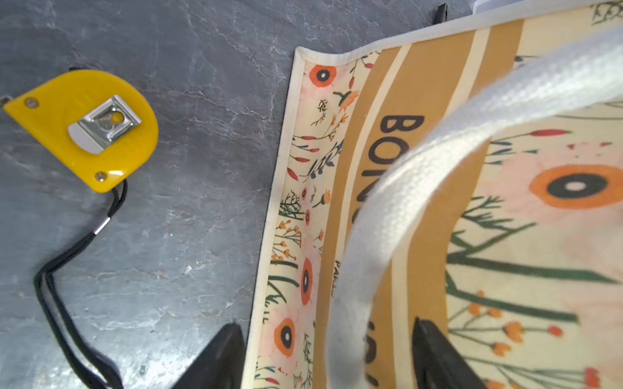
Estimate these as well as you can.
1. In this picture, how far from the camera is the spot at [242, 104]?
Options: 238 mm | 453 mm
238 mm
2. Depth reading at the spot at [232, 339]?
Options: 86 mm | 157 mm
86 mm
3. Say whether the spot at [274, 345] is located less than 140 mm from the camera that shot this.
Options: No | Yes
No
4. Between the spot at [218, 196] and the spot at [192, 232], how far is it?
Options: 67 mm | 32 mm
32 mm
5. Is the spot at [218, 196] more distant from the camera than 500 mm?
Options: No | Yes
No
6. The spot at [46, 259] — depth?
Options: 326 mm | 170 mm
170 mm
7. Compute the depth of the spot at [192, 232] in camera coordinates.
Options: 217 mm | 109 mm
217 mm
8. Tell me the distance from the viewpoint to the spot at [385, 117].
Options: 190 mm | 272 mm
190 mm
